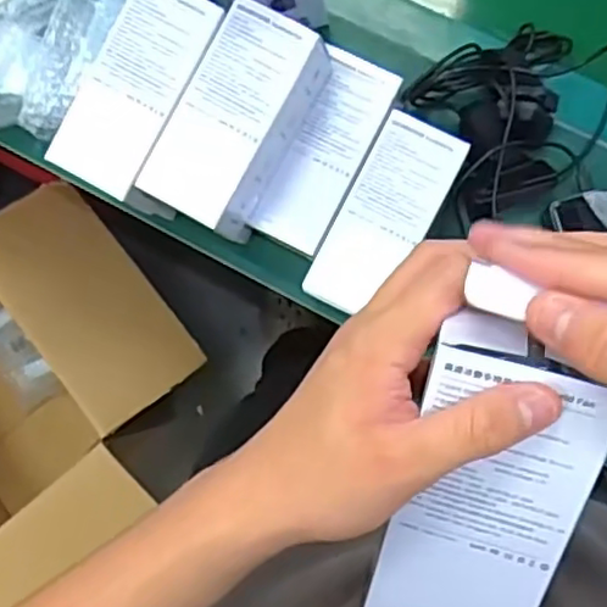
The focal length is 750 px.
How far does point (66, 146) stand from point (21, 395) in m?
1.02

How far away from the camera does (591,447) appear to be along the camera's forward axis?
10.89 inches

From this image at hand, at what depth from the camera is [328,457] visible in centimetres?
28.3

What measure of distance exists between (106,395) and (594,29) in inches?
32.81

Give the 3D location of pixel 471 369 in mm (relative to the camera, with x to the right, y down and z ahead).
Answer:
(62, 24, 274)

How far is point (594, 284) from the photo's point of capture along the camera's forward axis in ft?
0.80

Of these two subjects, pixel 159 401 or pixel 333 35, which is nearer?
pixel 333 35

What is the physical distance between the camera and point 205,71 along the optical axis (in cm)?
56.4

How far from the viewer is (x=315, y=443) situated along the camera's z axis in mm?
288

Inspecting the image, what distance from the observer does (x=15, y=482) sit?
1499 mm

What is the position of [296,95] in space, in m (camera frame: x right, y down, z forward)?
(-0.005, -0.159, 0.578)

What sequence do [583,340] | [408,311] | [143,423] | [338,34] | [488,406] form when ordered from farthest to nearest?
1. [143,423]
2. [338,34]
3. [408,311]
4. [488,406]
5. [583,340]

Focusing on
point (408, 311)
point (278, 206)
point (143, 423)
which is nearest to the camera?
point (408, 311)

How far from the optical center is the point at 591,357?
23.8 centimetres

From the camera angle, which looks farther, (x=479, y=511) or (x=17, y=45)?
(x=17, y=45)

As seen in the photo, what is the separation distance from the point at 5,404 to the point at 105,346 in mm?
434

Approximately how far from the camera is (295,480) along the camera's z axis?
29.5 centimetres

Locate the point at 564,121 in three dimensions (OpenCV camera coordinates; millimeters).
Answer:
(231, -161, 660)

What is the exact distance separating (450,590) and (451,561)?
1.3 centimetres

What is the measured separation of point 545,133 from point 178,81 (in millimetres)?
317

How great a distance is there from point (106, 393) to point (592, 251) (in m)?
1.01

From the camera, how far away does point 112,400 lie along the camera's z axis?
1159mm
